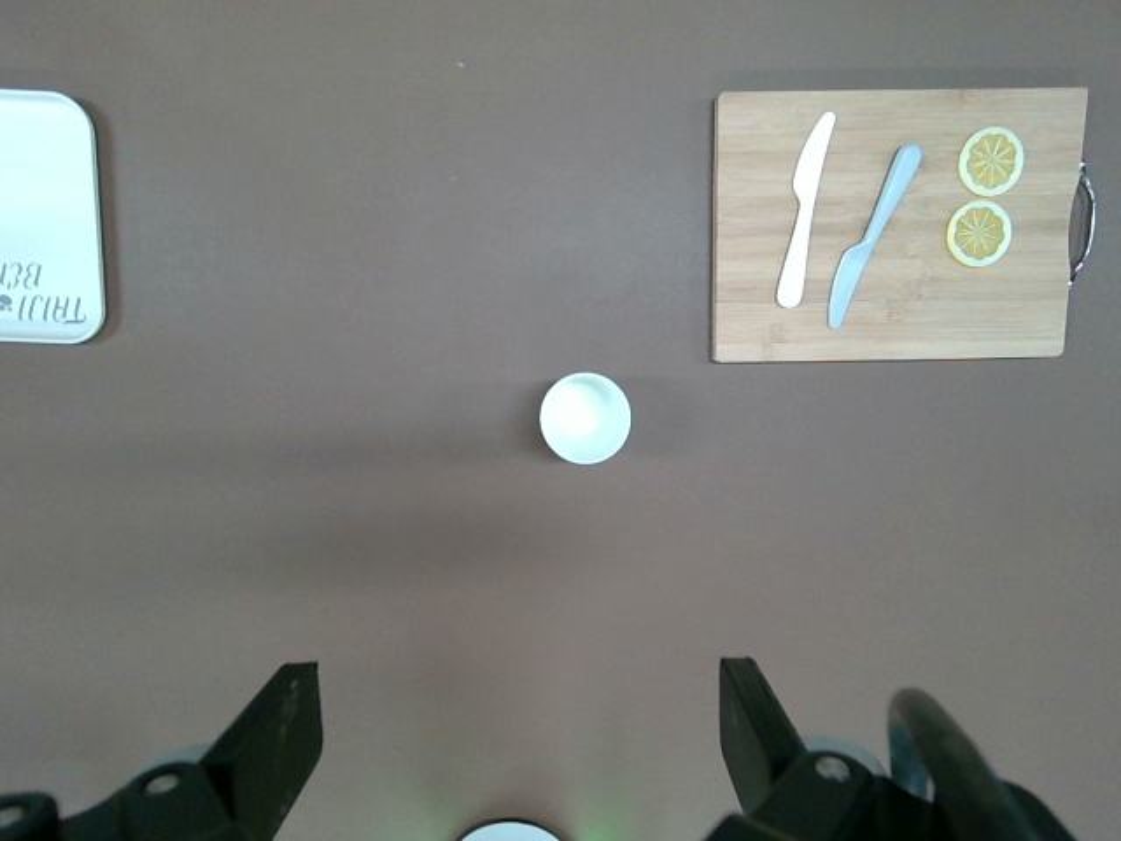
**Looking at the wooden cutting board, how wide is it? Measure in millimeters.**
334 millimeters

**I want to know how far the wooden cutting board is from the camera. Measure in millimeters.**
616 millimeters

